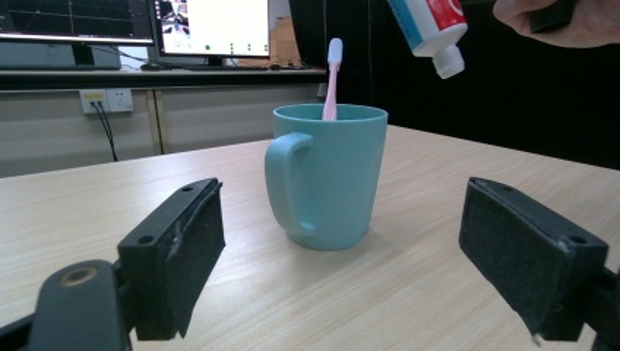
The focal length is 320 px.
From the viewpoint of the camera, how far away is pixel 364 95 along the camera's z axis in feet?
4.868

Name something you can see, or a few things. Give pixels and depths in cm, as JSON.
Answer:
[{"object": "mug", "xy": [326, 176], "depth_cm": 21.4}]

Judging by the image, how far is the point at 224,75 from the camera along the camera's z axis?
3.805 ft

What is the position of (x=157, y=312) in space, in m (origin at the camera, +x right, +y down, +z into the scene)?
(-0.032, 0.028, 0.065)

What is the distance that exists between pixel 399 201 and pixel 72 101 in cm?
129.6

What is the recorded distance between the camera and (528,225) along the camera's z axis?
0.229 feet

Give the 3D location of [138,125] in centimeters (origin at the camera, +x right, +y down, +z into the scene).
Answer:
(-72.2, -21.4, 132.4)

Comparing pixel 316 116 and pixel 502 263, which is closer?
pixel 502 263

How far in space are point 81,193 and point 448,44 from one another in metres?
0.376

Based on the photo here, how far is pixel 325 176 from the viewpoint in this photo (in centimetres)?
21.4

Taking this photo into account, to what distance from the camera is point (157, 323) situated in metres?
0.066

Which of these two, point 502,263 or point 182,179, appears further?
point 182,179

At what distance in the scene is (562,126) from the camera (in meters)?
0.951

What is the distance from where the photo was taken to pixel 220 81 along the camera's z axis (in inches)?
45.56

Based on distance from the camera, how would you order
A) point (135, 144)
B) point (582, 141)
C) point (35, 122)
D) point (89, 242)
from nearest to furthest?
point (89, 242), point (582, 141), point (35, 122), point (135, 144)

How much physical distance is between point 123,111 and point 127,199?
1117 mm

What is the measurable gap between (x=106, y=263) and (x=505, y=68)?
1.279m

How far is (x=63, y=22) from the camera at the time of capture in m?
1.351
